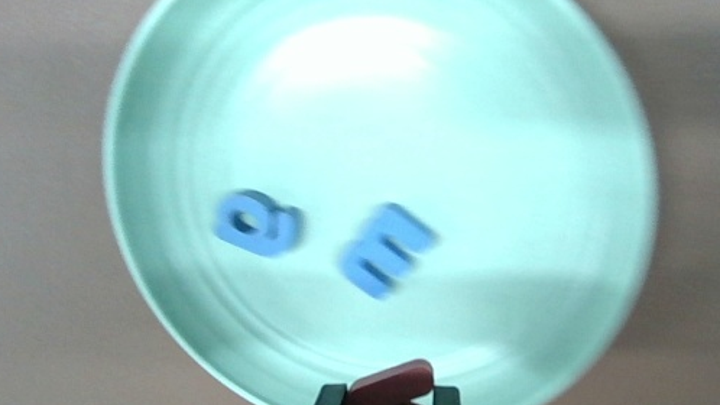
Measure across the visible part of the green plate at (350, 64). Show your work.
Physical size ≈ 19.6 cm
Edges: (105, 154), (655, 186)
Apparent size = sqrt((655 - 105)^2 + (186 - 154)^2) = 551 px
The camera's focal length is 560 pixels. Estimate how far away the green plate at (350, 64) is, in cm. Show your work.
Depth = focal length * physical size / apparent size = 560 * 19.6 / 551 = 19.9 cm
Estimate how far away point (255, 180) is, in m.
0.23
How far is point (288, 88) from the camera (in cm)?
21.3
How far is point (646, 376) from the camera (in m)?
0.24
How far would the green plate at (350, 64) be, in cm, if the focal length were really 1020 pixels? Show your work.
Depth = focal length * physical size / apparent size = 1020 * 19.6 / 551 = 36.3 cm
